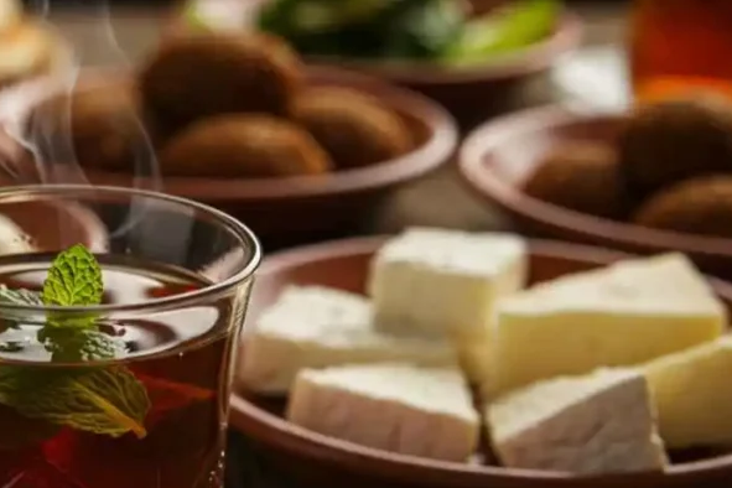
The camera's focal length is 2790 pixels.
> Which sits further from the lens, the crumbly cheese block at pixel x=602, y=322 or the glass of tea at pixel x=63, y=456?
the crumbly cheese block
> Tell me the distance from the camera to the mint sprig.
around 0.469 metres
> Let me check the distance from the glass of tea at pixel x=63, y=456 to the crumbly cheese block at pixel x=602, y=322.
around 0.170 metres
